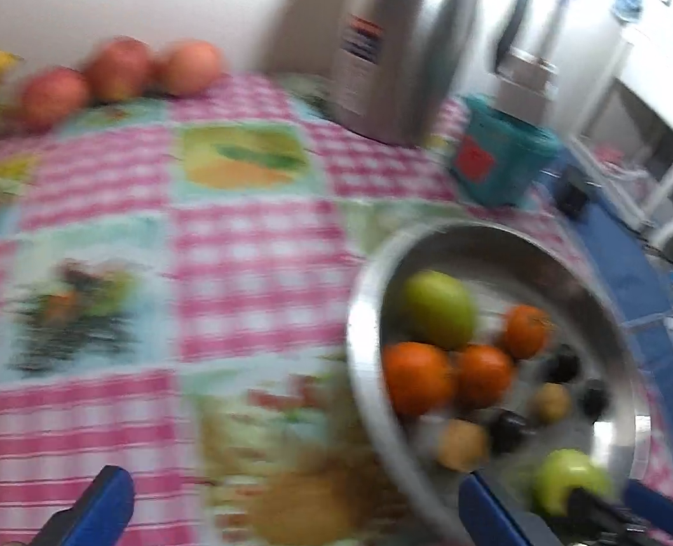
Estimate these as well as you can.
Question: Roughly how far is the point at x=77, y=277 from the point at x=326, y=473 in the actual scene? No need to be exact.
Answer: 8 inches.

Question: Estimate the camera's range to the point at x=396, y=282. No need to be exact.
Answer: 9 inches.

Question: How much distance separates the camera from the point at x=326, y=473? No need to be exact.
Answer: 7 inches.

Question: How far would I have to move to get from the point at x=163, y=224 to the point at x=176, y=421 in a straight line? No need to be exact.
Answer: 6 inches.

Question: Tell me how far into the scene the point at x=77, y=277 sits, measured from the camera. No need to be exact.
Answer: 8 inches.

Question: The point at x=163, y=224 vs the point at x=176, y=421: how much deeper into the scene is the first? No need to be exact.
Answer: 3 inches.

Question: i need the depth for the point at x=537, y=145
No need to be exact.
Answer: 12 inches.

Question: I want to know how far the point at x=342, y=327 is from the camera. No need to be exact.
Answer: 9 inches.

